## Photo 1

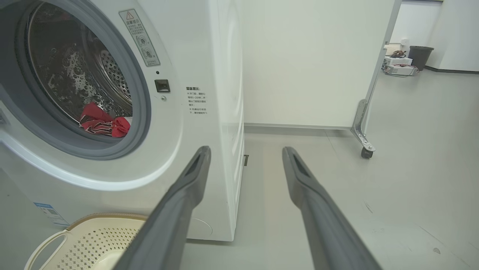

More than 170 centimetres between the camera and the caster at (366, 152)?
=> no
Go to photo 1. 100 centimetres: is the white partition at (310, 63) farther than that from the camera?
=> no
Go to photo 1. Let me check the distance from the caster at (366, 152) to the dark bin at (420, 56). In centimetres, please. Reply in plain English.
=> Around 233.7 centimetres, point to point.
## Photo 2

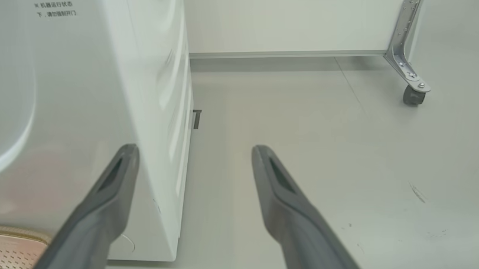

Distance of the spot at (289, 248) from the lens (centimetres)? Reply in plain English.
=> Its depth is about 7.6 centimetres.
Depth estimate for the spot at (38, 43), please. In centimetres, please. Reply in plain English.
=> Around 18.7 centimetres.
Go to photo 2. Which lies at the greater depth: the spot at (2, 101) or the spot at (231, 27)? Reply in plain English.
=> Probably the spot at (231, 27).
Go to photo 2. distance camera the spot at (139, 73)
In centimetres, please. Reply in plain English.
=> 26.0 centimetres, roughly.
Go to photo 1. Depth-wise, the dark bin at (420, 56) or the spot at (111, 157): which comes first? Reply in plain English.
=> The spot at (111, 157), it seems.
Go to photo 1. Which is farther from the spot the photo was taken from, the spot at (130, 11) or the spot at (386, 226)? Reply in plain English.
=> The spot at (386, 226) is the farther one.
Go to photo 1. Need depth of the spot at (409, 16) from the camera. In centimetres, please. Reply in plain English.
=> I'd estimate 212.7 centimetres.
